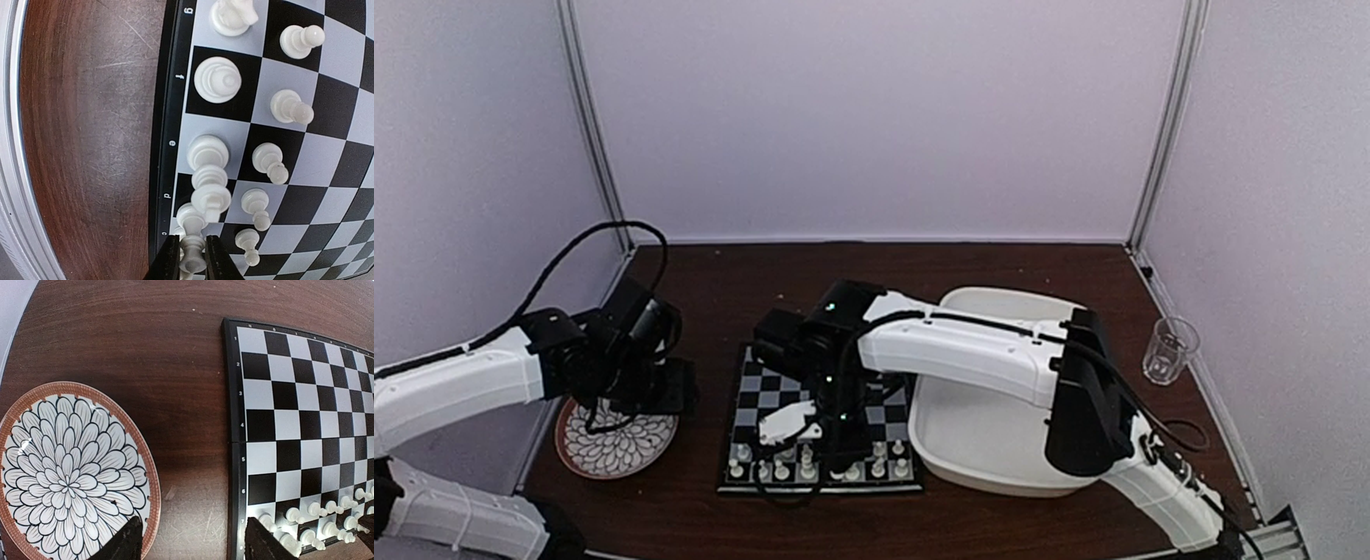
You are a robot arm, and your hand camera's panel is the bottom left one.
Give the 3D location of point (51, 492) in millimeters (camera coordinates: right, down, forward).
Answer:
(-156, 74, 172)

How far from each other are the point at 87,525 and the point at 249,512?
171 mm

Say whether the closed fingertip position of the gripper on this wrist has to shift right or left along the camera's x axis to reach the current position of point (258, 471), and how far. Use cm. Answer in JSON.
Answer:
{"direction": "right", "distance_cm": 6.4}

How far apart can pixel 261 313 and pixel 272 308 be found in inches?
0.93

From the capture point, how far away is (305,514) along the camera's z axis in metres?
0.181

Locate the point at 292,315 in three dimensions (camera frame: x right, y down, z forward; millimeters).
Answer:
(143, -158, 227)

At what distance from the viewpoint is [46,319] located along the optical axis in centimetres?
20.2

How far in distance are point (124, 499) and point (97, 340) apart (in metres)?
0.182

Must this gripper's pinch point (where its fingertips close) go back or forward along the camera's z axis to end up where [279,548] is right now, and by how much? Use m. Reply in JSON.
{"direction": "back", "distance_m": 0.032}

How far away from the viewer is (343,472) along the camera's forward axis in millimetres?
190

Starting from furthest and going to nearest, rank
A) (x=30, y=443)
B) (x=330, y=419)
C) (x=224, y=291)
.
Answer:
(x=224, y=291) → (x=330, y=419) → (x=30, y=443)

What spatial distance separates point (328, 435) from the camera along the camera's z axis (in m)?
0.193

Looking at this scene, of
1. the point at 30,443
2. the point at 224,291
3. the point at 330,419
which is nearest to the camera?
the point at 30,443

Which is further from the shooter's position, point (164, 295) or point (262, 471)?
point (164, 295)

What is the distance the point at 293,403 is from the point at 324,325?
16.6 centimetres

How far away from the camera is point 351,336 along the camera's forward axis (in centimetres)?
23.6

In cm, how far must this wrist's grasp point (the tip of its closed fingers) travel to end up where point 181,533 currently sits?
11.2

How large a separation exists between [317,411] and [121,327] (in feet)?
0.827

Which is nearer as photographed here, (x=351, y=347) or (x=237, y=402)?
(x=237, y=402)

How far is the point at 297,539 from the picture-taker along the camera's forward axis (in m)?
0.178

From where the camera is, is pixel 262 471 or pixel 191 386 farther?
pixel 191 386

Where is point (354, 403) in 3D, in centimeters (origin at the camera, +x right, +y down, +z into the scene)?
(21.9, -3.0, 20.2)

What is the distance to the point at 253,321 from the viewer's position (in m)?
0.203

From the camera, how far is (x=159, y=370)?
0.204m

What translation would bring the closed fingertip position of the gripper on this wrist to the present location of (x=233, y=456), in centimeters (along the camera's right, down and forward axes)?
(3.9, -2.3, 9.2)

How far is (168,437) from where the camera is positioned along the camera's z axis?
197 mm

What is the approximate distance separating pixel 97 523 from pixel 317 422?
264 mm
